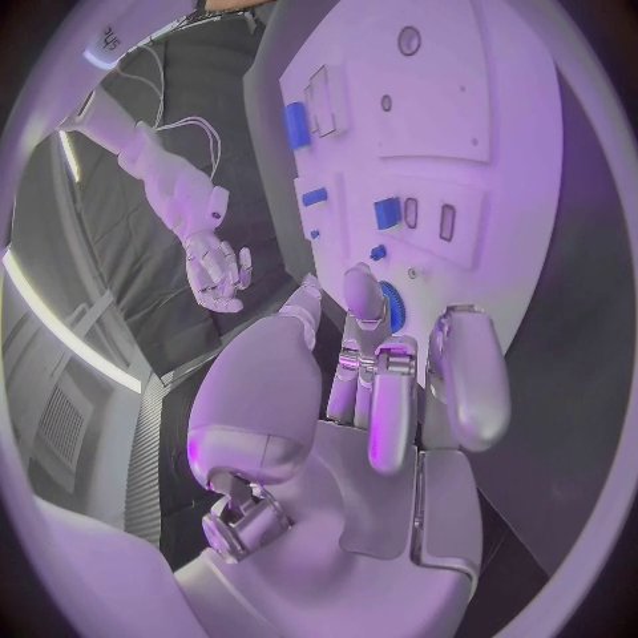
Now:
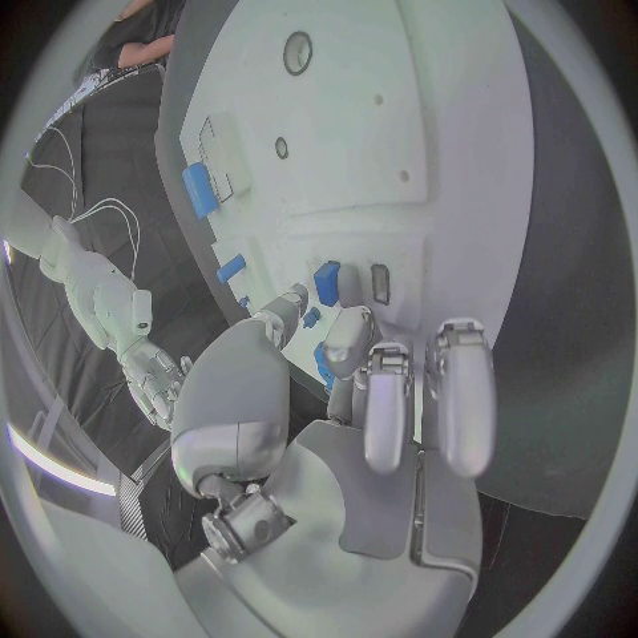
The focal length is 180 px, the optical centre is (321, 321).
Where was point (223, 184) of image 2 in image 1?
[327, 121]
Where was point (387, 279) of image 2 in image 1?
[453, 219]
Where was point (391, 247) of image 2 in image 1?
[459, 193]
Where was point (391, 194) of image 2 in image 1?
[464, 153]
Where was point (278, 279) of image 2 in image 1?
[354, 215]
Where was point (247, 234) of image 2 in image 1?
[336, 170]
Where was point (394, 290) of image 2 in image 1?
[456, 230]
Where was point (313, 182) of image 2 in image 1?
[407, 134]
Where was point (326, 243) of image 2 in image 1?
[408, 184]
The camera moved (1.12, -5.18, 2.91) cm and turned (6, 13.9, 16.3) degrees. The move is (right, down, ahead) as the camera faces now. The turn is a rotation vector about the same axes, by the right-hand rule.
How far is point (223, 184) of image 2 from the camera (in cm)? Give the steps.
In image 1: (327, 121)
Lens distortion: too large to triangulate
Depth ≈ 14.5 cm
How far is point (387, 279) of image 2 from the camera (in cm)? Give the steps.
In image 1: (453, 219)
Lens distortion: too large to triangulate
Depth ≈ 10.6 cm
